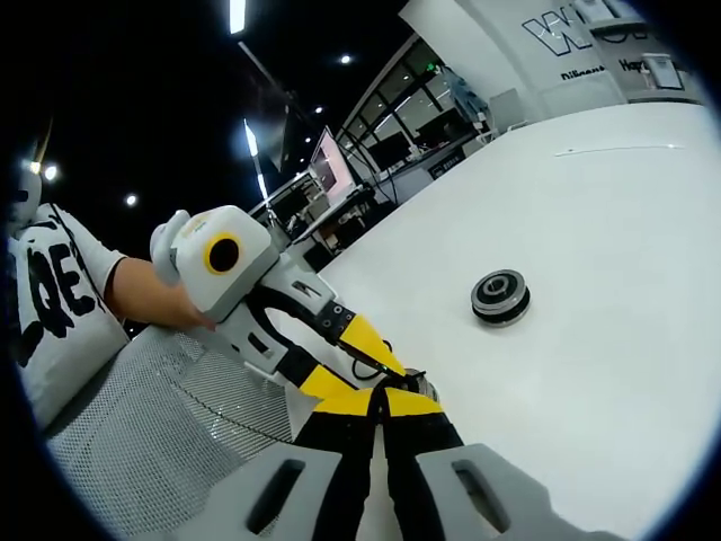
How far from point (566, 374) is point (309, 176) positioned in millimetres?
5185

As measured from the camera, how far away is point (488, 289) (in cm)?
15.5

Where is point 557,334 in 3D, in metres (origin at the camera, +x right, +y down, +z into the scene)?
(0.110, 0.034, 0.107)

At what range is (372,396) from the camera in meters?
0.097

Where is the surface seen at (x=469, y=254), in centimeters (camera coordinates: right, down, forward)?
(10.8, -2.6, 24.8)

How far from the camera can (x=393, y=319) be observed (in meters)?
0.238

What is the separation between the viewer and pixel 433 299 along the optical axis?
0.224 metres

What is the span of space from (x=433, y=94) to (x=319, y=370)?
3.634 metres

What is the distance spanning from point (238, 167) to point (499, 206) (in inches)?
165.29

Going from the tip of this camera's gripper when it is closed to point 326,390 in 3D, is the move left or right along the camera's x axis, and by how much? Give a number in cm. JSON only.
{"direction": "left", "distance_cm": 3.0}

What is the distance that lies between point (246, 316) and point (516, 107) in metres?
2.464

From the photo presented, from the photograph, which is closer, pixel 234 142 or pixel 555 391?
pixel 555 391

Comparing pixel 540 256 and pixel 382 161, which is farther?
pixel 382 161

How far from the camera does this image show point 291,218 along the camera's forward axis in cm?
339.2

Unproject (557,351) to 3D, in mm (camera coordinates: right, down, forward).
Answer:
(104, 41, 100)

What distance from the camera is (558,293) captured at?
0.128 metres

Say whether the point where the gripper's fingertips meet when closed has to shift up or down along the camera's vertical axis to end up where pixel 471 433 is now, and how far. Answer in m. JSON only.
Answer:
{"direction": "down", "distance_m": 0.020}

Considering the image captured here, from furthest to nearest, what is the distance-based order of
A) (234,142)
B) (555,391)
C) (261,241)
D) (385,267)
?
1. (234,142)
2. (385,267)
3. (261,241)
4. (555,391)

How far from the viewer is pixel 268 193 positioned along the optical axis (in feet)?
14.545

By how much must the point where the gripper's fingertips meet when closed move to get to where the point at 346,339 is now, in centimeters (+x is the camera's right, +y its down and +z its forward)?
(-1.9, -2.3, 1.8)

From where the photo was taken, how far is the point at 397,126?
11.212 ft

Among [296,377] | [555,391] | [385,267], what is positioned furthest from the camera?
[385,267]

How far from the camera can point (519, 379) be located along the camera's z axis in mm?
105

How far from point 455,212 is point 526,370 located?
1.062 ft

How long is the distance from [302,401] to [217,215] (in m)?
0.185

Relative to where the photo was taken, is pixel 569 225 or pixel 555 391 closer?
pixel 555 391

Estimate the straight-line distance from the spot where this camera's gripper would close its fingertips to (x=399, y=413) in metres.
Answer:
0.044
